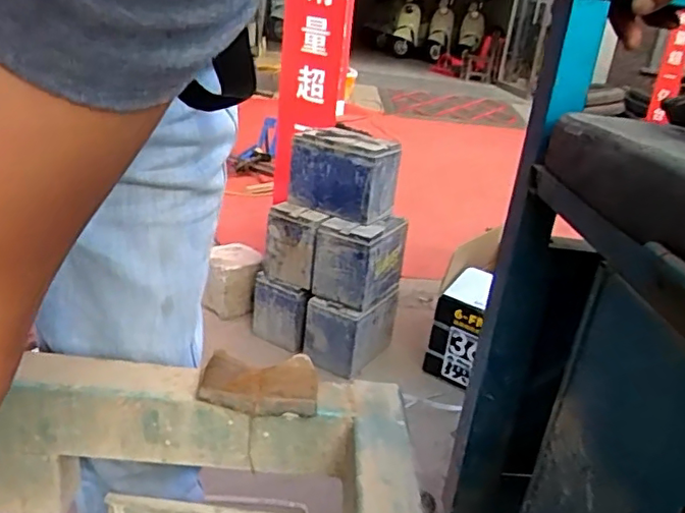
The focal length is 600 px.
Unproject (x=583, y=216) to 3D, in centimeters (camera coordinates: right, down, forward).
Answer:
(15.6, -2.6, 38.3)

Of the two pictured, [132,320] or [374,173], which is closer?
[132,320]

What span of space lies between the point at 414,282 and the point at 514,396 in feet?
4.796

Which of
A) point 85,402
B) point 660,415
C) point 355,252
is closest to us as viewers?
point 660,415

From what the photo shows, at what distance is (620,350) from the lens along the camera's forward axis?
32.1 centimetres

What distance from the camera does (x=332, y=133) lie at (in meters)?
1.546

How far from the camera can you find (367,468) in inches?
14.80

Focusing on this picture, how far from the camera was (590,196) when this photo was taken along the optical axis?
1.228ft

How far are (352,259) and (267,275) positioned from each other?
0.270 meters

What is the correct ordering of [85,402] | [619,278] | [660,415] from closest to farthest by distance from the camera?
[660,415] < [619,278] < [85,402]

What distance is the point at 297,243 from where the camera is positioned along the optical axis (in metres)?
1.505

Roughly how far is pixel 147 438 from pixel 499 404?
1.070 ft

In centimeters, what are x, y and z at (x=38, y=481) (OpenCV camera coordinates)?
(-22.2, 16.5, 44.6)

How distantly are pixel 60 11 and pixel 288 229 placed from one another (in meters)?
1.354

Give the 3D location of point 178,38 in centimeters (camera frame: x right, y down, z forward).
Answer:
(-4.9, -6.5, 18.0)

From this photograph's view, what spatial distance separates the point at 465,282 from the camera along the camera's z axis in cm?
152.6

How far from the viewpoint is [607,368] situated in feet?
1.088

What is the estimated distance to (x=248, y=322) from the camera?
1.665 m

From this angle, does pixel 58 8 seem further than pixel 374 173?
No

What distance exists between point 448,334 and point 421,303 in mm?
526

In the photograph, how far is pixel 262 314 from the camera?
1.605 meters

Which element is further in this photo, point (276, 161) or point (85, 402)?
point (276, 161)

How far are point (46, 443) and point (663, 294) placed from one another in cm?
40.8
